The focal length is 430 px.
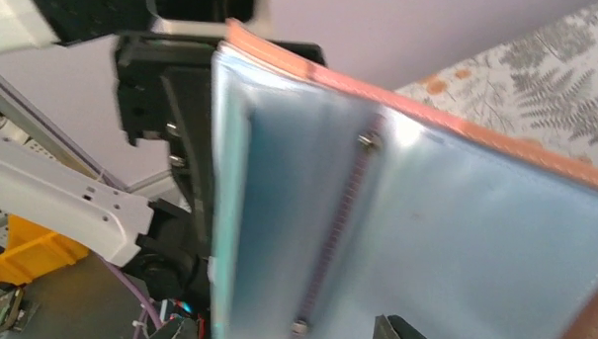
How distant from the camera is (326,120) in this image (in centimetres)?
11.6

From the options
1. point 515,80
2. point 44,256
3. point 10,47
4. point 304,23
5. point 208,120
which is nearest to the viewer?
point 208,120

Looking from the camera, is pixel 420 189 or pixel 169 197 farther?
pixel 169 197

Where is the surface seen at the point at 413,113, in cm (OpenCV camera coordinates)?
(3.0, -1.5, 11.2)

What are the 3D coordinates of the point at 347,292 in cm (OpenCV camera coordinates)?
(1.5, 3.9, 13.4)

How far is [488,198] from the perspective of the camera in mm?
110

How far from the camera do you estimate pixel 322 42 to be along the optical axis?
25.26 inches

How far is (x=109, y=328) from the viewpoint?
0.580 m

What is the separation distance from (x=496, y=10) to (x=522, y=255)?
2.004 ft

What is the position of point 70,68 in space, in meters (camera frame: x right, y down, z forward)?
(-0.356, -0.157, 0.651)

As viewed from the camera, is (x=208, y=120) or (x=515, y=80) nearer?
(x=208, y=120)

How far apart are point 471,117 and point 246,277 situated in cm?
48.9

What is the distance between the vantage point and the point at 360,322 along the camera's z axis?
0.134 meters

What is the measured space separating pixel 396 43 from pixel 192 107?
534 millimetres

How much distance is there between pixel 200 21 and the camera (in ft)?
0.613

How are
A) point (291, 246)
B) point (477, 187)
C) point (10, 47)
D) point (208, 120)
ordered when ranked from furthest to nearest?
point (10, 47)
point (208, 120)
point (291, 246)
point (477, 187)

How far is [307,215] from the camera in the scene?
0.131 m

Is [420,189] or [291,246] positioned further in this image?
[291,246]

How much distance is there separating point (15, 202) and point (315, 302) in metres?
0.354

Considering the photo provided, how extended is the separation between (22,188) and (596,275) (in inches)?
16.42

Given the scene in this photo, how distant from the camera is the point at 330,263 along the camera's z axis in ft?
0.447

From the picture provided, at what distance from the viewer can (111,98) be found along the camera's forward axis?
27.15 inches
